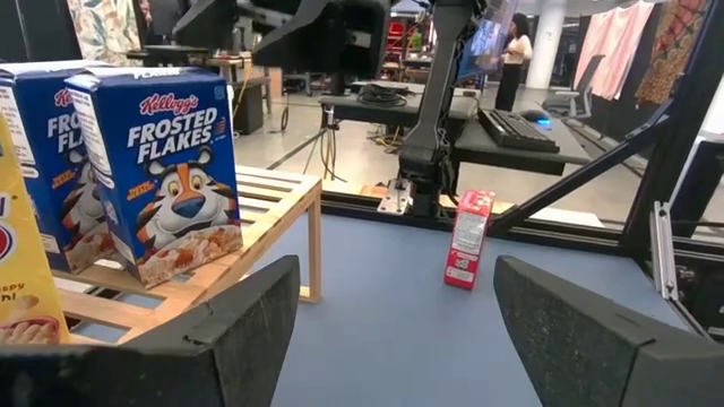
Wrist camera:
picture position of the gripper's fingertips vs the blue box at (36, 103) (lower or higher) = Lower
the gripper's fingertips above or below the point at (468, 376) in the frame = Above
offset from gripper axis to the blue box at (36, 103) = 18.6 cm to the left and 4.1 cm up
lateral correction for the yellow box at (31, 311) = Left
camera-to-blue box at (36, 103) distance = 19.4 cm
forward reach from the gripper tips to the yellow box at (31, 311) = 2.7 cm
